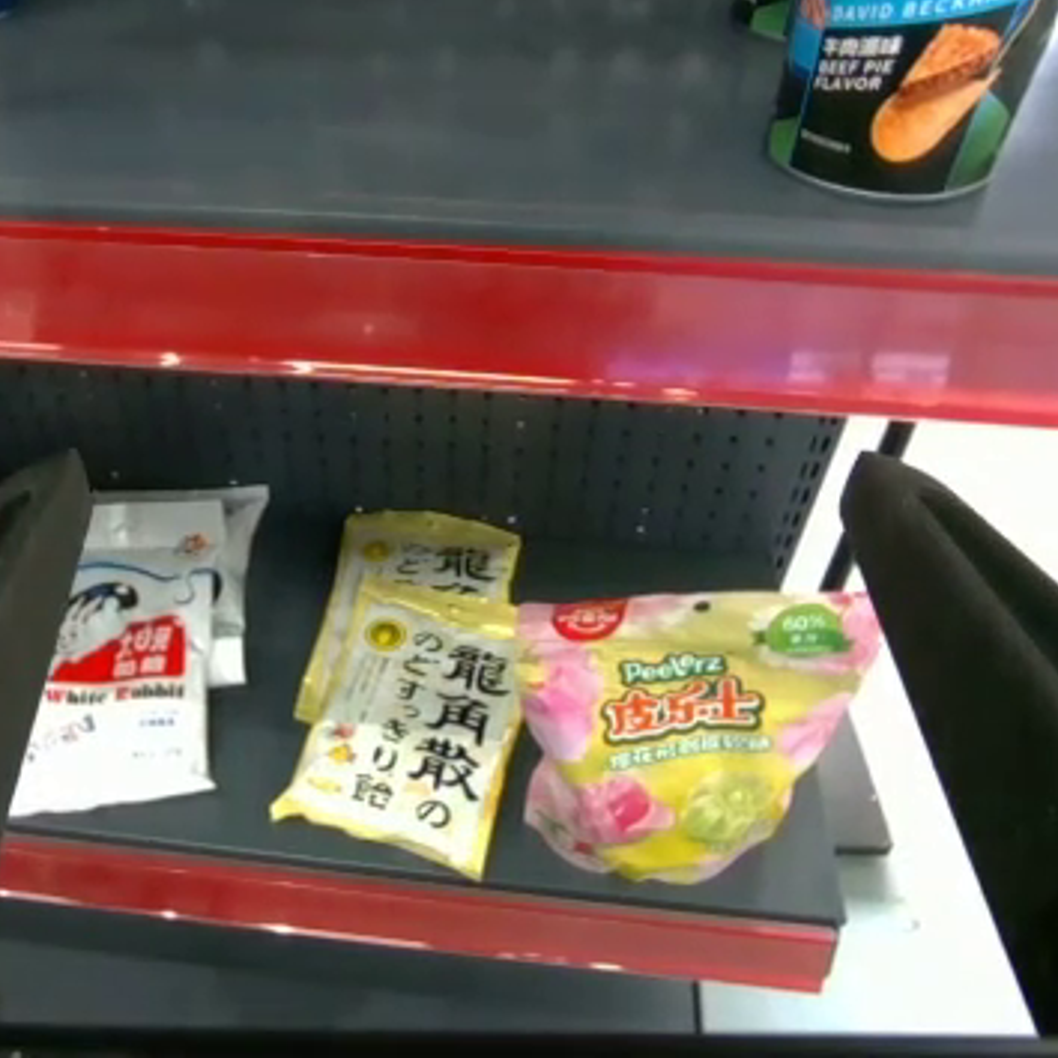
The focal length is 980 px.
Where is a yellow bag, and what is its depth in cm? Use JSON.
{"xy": [398, 778], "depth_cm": 60.2}
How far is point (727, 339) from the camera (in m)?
0.27
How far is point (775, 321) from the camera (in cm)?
26.6
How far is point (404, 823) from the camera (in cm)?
58.7
